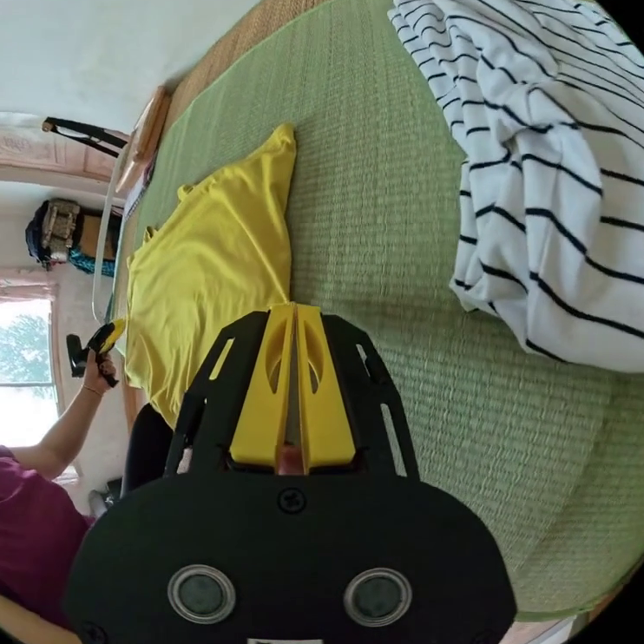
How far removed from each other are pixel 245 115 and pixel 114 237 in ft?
7.641

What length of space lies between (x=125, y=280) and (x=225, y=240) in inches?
27.71

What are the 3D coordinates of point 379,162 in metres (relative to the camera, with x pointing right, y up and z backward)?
(0.049, 0.126, -0.169)

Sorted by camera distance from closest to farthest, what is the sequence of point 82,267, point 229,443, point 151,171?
point 229,443, point 151,171, point 82,267

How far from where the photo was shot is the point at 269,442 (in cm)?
6.2

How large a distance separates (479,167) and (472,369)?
0.114 metres

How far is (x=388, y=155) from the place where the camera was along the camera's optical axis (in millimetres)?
164

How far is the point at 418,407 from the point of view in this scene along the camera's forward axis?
0.505 feet

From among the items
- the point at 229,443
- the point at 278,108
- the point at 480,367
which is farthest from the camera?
the point at 278,108

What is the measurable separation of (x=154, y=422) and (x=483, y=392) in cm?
56.7

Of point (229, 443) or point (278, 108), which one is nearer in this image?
point (229, 443)

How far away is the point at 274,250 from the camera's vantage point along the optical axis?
219 millimetres

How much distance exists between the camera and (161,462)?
0.390 metres

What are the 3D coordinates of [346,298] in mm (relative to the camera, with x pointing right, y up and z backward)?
(19, 18, -188)

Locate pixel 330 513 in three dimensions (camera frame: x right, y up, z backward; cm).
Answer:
(0.3, -4.2, -4.4)

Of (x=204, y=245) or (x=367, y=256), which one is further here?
(x=204, y=245)

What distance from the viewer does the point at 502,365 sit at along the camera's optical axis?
0.409 ft

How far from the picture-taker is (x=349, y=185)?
0.610ft

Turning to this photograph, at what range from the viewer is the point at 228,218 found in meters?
0.257

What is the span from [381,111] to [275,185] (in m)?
0.125

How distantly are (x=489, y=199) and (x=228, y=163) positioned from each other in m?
0.343

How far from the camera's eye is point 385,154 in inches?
6.51

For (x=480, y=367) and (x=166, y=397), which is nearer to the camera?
(x=480, y=367)
